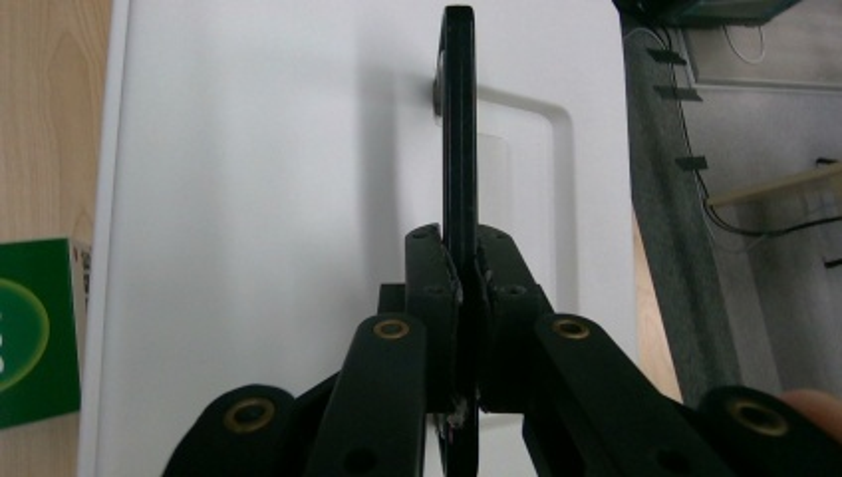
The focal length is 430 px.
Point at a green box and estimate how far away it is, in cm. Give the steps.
Location: (44, 265)
Opposite edges: (44, 241), (44, 418)
Size in pixels = 418 - 241 = 177 px
Physical size ≈ 8.3 cm
Distance = focal length × physical size / size in pixels = 430 × 8.3 / 177 = 20.2 cm
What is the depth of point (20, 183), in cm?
27.2
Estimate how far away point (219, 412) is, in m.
0.057
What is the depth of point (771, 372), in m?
1.384
